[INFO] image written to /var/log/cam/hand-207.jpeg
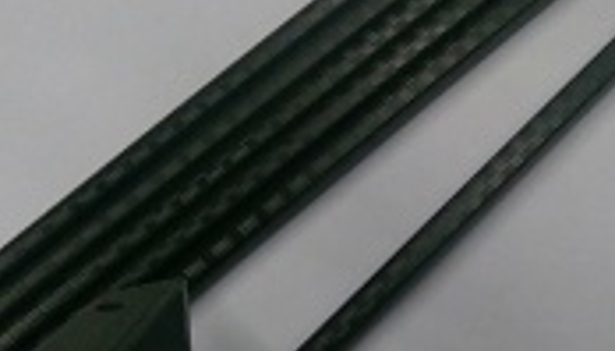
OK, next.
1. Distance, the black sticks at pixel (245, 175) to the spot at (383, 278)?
about 2.7cm
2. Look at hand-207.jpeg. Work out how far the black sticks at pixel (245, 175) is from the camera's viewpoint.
about 12.4cm
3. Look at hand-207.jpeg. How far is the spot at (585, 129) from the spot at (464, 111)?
about 2.0cm
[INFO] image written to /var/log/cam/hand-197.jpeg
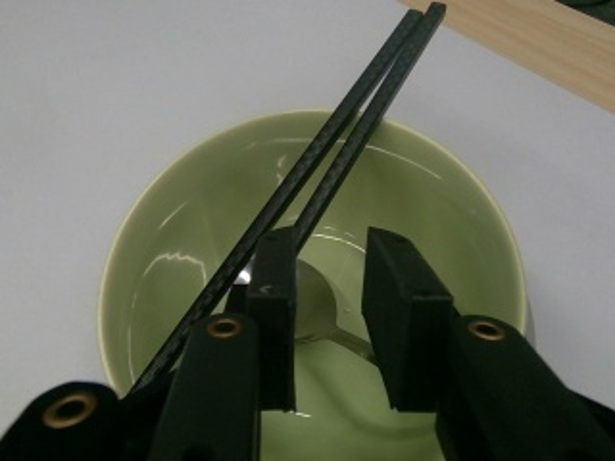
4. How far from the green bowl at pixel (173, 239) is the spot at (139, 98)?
about 15.0cm
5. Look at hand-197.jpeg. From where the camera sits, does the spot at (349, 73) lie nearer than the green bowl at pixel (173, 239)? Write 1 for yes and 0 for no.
0
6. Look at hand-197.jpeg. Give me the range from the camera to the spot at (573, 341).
about 17.5cm
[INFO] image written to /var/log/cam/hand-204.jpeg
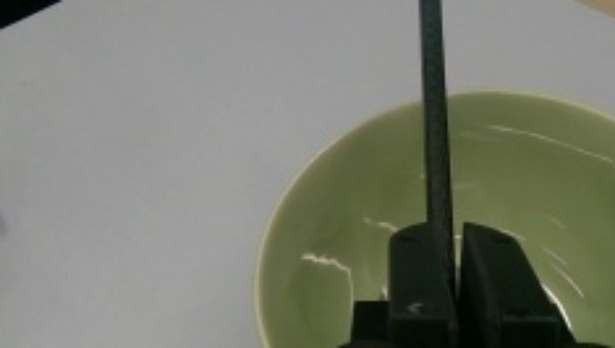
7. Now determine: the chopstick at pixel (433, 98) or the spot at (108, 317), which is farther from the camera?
the spot at (108, 317)
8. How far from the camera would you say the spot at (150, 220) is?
about 27.7cm
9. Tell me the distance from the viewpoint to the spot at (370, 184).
about 19.2cm
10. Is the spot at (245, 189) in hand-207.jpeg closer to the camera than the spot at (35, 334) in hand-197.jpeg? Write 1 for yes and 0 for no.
1
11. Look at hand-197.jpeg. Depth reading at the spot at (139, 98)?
about 25.9cm
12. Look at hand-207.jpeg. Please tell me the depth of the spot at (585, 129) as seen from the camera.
about 12.4cm
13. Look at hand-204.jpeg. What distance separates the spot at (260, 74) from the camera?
about 33.3cm
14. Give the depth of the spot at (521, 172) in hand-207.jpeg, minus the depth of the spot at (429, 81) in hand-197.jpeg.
-12.8cm
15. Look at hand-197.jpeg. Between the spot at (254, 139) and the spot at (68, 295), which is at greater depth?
the spot at (68, 295)
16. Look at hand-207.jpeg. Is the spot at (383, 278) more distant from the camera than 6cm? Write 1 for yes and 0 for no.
1
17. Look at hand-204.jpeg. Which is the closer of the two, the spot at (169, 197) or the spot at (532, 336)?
the spot at (532, 336)
